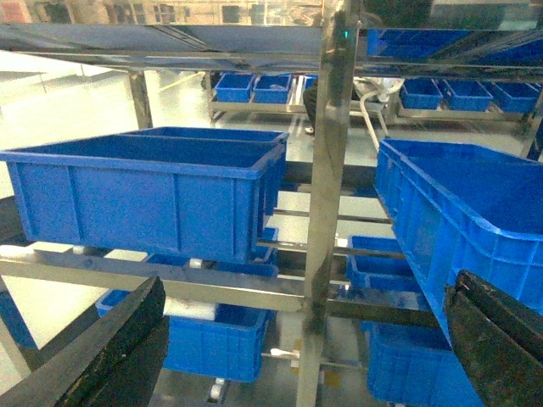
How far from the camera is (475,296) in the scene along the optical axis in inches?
3.53

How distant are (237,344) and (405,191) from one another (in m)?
0.512

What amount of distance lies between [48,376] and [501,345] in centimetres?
9.5

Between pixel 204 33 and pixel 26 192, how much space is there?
437mm

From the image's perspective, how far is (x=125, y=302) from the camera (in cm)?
8.9

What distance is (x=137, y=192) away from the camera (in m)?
0.567

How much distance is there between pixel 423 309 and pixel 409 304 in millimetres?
21

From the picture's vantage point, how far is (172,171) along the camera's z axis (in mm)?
534

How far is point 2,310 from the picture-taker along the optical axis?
2.298 ft

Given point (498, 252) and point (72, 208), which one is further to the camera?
point (72, 208)

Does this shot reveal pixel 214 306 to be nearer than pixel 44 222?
No

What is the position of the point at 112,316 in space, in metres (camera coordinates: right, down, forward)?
(-0.040, 0.026, 0.083)

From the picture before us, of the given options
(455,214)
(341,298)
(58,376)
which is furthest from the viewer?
(341,298)

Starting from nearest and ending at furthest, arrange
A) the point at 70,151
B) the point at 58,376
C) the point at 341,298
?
the point at 58,376 → the point at 341,298 → the point at 70,151

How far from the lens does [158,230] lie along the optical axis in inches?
23.13

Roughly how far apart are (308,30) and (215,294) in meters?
0.403

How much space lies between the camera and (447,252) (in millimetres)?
457

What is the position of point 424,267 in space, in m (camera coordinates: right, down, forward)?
(0.231, 0.090, 0.547)

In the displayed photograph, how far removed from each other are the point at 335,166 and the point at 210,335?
1.870 feet

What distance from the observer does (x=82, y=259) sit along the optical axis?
602 mm

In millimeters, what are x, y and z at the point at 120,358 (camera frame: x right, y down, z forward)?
(-35, 32, 74)

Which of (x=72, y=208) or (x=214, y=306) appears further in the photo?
(x=214, y=306)

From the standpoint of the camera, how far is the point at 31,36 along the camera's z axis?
1.758 ft
